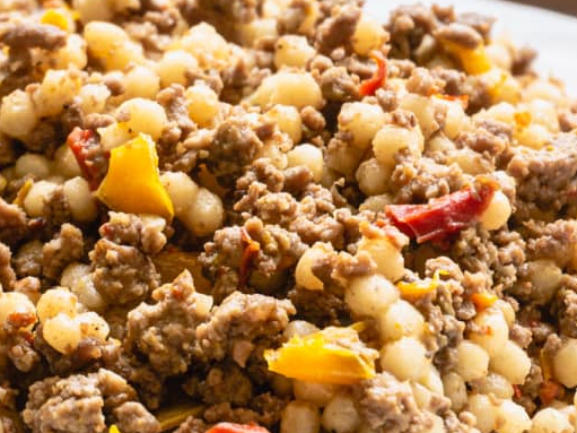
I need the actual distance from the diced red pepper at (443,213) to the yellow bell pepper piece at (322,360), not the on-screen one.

approx 4.1 cm

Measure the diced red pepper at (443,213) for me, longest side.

Maybe 1.9 cm.

